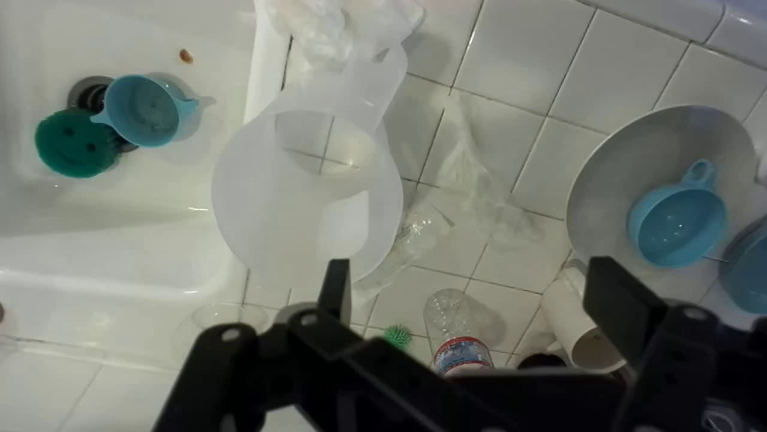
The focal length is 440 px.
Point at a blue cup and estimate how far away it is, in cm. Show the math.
Pixel: (677, 225)
Edge pixels: (662, 186), (705, 255)
Size in the image = sqrt((705 - 662)^2 + (255 - 186)^2) = 81 px
True size ≈ 10.4 cm
Distance from the camera = focal length * true size / size in the image = 440 * 10.4 / 81 = 56.5 cm
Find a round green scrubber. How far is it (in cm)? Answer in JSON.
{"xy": [74, 144], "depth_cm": 63.7}
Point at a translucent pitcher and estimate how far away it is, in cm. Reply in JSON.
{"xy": [306, 198], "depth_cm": 51.8}
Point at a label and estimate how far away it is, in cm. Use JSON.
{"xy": [458, 336], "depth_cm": 52.3}
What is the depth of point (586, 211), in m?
0.55
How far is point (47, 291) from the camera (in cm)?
55.4
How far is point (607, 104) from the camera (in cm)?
50.6
